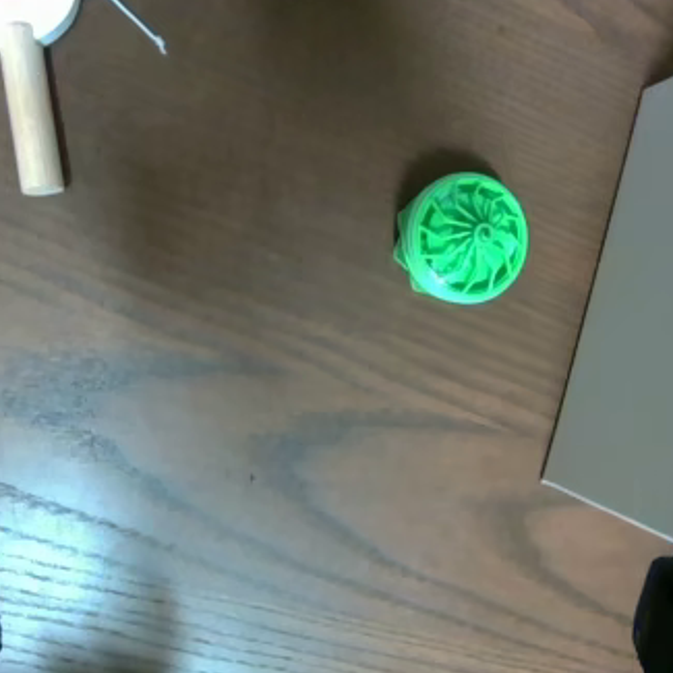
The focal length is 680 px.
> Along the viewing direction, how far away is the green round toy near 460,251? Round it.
About 10 inches.
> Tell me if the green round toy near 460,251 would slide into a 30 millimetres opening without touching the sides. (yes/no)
No.
